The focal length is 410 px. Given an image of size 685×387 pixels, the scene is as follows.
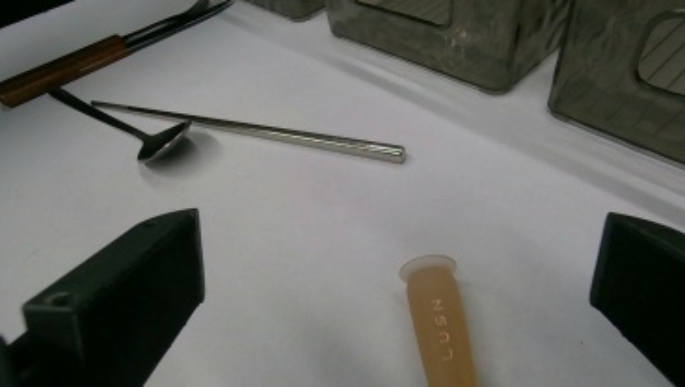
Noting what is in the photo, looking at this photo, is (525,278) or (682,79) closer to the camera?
(525,278)

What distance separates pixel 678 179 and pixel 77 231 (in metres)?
0.28

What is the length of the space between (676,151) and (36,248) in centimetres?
30.6

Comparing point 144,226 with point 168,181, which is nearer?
point 144,226

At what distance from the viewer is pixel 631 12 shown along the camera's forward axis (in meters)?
0.15

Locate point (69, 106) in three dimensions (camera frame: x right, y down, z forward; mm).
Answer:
(-202, -64, 305)

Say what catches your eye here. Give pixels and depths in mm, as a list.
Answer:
- tan tube [445, 341]: 125 mm

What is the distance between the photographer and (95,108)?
11.59 inches

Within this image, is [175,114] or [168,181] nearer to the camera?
[168,181]

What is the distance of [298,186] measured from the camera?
8.02 inches

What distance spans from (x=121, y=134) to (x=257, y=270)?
0.16 m

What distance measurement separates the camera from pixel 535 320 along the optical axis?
0.14m

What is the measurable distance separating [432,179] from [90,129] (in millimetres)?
235

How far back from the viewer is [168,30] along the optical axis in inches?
14.13

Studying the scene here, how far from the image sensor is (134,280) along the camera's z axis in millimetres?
69

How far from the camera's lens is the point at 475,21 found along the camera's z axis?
20.2cm

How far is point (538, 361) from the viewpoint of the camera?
0.13 meters

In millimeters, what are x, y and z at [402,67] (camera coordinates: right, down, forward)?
(39, -80, 256)
